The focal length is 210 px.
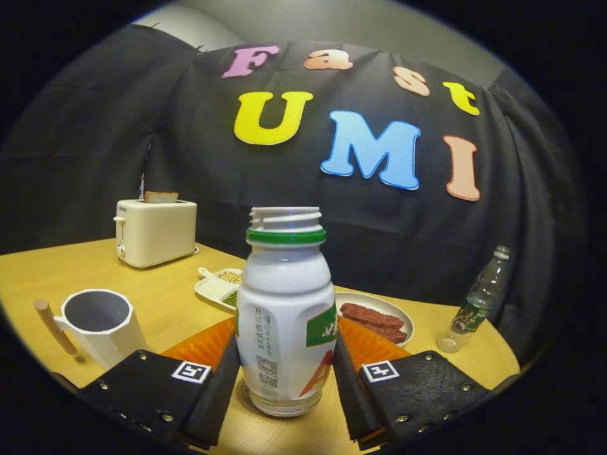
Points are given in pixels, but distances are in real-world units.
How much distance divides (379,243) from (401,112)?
564 millimetres

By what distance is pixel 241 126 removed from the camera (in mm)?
717

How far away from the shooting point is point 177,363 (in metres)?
0.058

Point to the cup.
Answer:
(102, 325)

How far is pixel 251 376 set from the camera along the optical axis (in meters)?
0.093

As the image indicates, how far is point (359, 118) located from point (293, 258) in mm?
738

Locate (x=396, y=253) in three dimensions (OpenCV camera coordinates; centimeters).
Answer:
(30.9, 9.4, 63.6)

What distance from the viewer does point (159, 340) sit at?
184 mm

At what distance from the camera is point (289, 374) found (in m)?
0.085

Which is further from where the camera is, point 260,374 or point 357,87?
point 357,87

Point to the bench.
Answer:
(69, 272)

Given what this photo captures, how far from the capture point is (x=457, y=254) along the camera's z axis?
1.926 feet

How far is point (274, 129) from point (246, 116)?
0.162 m

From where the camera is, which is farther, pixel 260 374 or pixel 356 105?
pixel 356 105

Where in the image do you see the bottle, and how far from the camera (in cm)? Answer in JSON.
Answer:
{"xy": [284, 316], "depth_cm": 8.4}

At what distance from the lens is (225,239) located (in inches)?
29.74

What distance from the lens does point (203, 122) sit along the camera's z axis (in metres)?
0.753

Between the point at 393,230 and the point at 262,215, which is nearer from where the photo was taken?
the point at 262,215

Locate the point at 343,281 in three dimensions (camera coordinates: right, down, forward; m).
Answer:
(0.139, 0.210, 0.678)

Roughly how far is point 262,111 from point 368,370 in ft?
2.932
